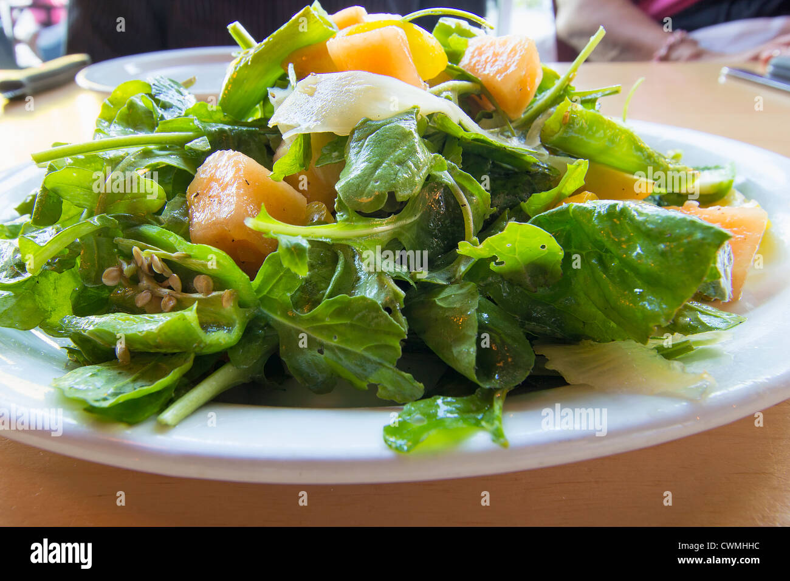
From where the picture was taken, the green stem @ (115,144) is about 9.9 in away.
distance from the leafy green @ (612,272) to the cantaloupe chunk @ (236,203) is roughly 4.2 in
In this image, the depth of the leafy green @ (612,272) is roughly 8.3 in.
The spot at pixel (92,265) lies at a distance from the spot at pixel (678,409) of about 6.4 in.
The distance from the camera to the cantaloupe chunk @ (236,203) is 8.9 in.
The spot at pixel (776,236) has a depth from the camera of 10.8 in.
